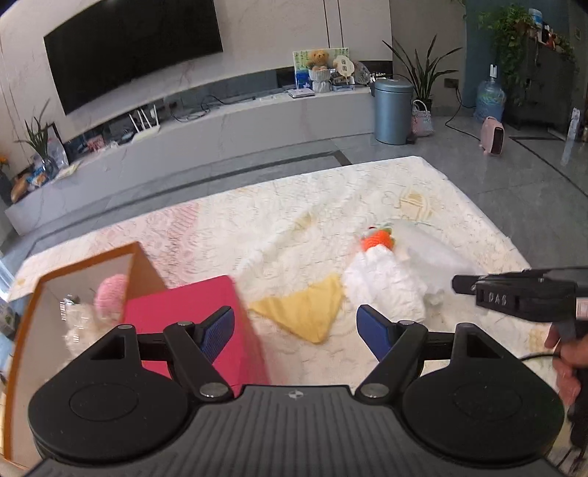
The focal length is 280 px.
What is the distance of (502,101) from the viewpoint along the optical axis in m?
1.617

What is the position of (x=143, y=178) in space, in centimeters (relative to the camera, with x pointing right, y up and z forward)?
(-101.9, 44.2, 161.7)

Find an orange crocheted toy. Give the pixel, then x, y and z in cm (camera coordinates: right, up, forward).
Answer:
(379,239), at (11.7, 0.7, 37.2)

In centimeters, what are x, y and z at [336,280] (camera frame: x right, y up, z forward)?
(5.6, -4.9, 36.5)

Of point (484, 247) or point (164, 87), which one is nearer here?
point (484, 247)

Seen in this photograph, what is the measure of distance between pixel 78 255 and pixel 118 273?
315mm

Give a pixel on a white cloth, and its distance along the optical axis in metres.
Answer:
[386,286], 0.315 metres

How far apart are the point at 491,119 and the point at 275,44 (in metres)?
1.510

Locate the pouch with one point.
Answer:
(430, 250)

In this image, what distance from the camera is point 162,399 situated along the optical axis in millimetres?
51

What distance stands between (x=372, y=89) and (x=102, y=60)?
175.8cm

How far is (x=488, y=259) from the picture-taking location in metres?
0.354

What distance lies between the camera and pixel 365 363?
0.925ft

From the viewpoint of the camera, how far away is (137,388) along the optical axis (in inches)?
2.07

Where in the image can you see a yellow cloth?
(309,308)

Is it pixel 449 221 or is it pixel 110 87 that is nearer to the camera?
pixel 449 221

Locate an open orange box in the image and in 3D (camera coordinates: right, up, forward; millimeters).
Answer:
(85, 264), at (-292, -28, 300)

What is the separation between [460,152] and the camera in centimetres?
145.9

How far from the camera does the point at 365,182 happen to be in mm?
537

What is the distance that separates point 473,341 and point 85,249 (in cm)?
70.3

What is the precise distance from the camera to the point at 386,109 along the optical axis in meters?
1.457

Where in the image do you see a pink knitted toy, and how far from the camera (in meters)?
(110, 294), 0.284 meters

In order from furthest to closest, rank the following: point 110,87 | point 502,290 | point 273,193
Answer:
point 110,87
point 273,193
point 502,290
